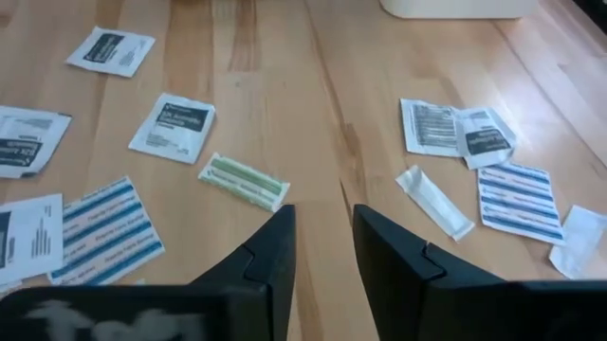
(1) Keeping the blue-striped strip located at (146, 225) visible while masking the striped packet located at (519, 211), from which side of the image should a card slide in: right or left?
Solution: right
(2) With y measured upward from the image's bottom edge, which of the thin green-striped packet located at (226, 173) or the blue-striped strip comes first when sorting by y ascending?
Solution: the blue-striped strip
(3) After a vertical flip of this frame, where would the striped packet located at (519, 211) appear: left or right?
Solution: right
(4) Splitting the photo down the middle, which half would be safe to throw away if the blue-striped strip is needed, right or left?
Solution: right
